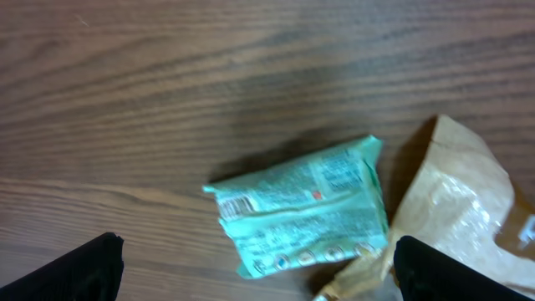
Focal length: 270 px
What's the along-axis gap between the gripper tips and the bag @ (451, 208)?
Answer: around 44 mm
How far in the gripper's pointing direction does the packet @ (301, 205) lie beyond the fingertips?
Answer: around 76 mm
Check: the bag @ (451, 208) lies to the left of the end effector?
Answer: no
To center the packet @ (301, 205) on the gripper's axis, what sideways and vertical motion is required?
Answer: right: 24 mm, down: 37 mm
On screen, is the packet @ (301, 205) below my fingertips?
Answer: no
